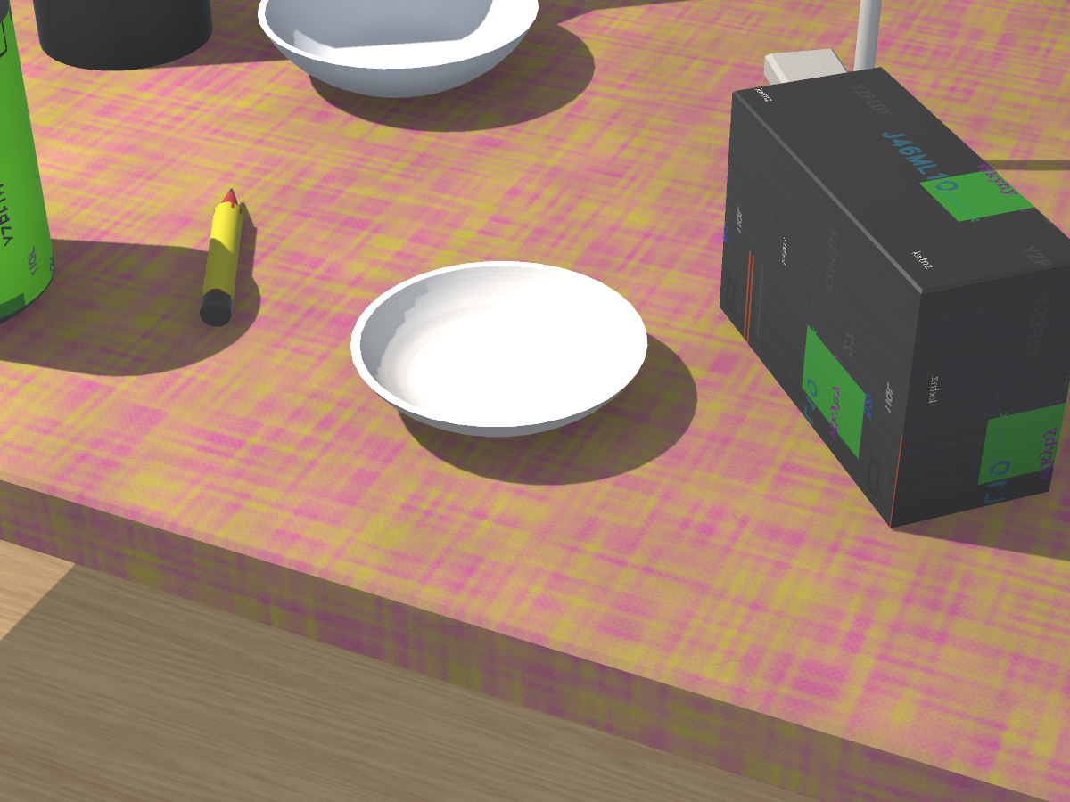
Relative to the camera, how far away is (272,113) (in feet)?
2.65

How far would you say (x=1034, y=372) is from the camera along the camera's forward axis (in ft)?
1.87

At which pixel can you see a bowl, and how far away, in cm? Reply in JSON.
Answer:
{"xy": [396, 41], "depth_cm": 85.2}

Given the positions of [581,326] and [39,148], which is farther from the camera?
[39,148]

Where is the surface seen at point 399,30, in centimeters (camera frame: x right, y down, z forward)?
(-6.0, -16.3, 86.1)

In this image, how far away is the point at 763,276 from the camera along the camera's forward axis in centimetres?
64.2

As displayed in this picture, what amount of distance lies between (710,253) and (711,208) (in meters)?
0.03

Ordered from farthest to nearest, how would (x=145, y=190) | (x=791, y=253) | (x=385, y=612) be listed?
(x=145, y=190)
(x=791, y=253)
(x=385, y=612)

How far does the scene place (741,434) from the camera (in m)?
0.63

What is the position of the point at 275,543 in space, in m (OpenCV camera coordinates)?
(-0.077, 0.042, 0.583)

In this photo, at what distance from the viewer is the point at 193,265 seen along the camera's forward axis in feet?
2.33

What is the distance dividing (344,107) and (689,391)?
9.51 inches

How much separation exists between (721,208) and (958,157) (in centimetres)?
15.4

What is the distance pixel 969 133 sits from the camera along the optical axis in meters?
0.79

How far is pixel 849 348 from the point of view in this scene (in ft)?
1.93

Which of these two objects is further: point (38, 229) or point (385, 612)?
point (38, 229)

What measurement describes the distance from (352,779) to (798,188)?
954 mm

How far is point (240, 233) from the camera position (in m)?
0.72
